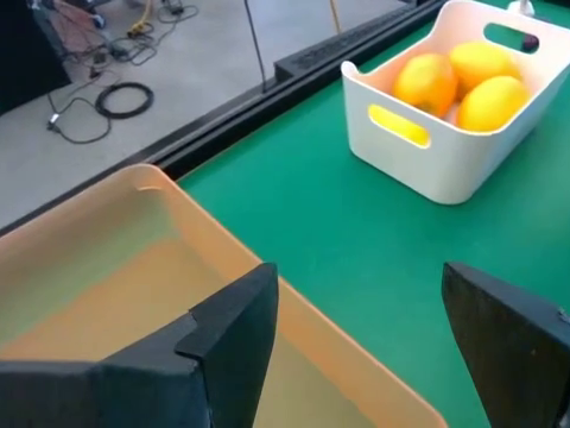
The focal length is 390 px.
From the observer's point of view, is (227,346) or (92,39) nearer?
(227,346)

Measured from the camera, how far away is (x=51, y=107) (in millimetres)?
2036

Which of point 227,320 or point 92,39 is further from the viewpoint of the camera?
point 92,39

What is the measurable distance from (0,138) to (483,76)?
216.2 cm

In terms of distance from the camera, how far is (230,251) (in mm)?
236

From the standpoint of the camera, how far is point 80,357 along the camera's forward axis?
10.06 inches

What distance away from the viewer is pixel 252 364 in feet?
0.28

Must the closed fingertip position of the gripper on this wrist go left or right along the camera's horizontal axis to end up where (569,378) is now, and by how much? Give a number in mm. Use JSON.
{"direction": "right", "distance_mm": 22}

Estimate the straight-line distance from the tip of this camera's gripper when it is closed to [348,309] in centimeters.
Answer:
16.0

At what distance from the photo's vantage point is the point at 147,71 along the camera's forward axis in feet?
7.16

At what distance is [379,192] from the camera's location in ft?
1.07

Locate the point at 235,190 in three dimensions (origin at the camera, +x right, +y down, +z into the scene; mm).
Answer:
(-42, -20, 344)

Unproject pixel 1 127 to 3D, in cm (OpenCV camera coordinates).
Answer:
(-133.3, -40.7, 195.5)

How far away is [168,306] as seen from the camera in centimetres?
27.3

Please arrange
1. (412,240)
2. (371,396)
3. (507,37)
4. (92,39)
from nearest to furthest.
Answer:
(371,396) < (412,240) < (507,37) < (92,39)

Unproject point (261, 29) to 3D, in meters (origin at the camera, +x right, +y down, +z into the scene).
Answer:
(-0.137, -1.137, 2.397)

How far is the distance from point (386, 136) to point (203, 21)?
2.60 meters

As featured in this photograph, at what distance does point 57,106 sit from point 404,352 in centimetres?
225.7

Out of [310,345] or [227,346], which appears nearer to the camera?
[227,346]

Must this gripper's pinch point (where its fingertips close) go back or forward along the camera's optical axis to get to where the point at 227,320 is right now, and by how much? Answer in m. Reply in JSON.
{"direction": "back", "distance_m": 0.035}

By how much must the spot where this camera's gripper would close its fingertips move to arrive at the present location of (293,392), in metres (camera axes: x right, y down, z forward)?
(-0.016, 0.086, 0.120)

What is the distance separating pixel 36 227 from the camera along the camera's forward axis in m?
0.25

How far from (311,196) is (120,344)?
0.18 meters

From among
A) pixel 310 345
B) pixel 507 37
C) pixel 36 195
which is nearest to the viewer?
pixel 310 345

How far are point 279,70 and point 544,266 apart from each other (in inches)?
35.02

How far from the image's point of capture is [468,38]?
0.38 meters

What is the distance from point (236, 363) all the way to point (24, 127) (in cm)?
226.9
